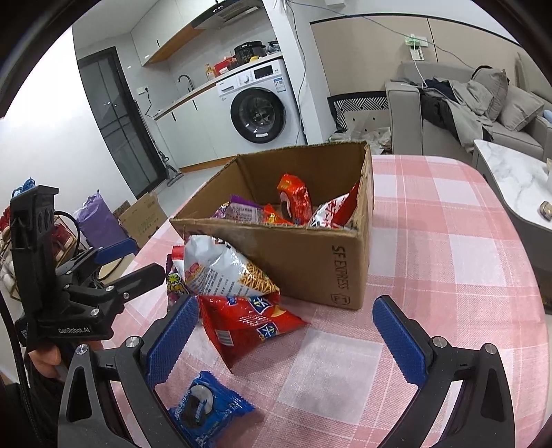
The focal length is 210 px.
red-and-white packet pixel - (331, 214)
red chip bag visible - Yes.
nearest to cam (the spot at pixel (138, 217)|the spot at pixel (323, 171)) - The spot at pixel (323, 171).
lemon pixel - Can't see any lemon.
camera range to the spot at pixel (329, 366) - 6.5 inches.
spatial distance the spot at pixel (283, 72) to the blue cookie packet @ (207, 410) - 81.3 inches.
